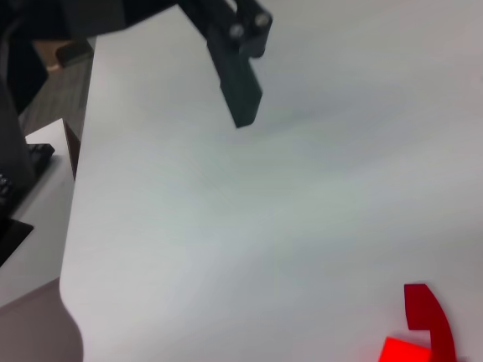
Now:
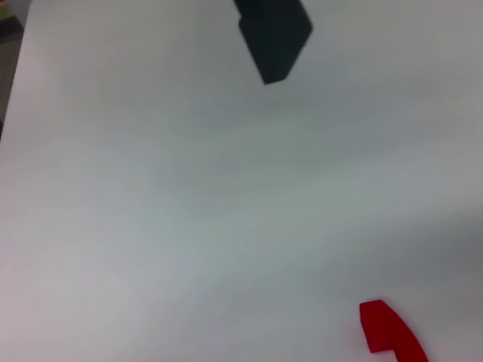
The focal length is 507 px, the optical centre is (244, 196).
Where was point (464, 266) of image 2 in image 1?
[478, 223]
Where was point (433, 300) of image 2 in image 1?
[449, 253]
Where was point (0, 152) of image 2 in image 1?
[81, 155]
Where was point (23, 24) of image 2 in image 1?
[91, 46]
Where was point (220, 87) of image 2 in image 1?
[263, 87]
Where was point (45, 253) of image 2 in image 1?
[123, 233]
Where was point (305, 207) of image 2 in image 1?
[339, 183]
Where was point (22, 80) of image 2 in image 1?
[95, 94]
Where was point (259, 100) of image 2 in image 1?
[298, 95]
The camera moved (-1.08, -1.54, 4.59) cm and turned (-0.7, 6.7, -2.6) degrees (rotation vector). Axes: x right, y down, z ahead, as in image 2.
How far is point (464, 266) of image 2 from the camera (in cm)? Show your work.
Match in image 1: (478, 223)
Lens distortion: small
With the camera's turn undone = (478, 223) rotated by (0.7, -6.7, 2.6) degrees = (408, 225)
Shift in x = 408 - 464 = -56 px
Pixels from centre = 408 - 244 = 164 px
Depth = (focal length · move right - pixels from centre · move ahead) / shift = (507 · (-1.08) - 164 · 4.59) / (-56) = (-547.56 - 752.76) / (-56) = -1300.32 / (-56) = 23.2 cm
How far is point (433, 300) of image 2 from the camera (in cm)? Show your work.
Match in image 1: (449, 253)
Lens distortion: small
With the camera's turn undone = (449, 253) rotated by (0.7, -6.7, 2.6) degrees = (380, 252)
Shift in x = 380 - 433 = -53 px
Pixels from centre = 380 - 244 = 136 px
Depth = (focal length · move right - pixels from centre · move ahead) / shift = (507 · (-1.08) - 136 · 4.59) / (-53) = (-547.56 - 624.24) / (-53) = -1171.8 / (-53) = 22.1 cm
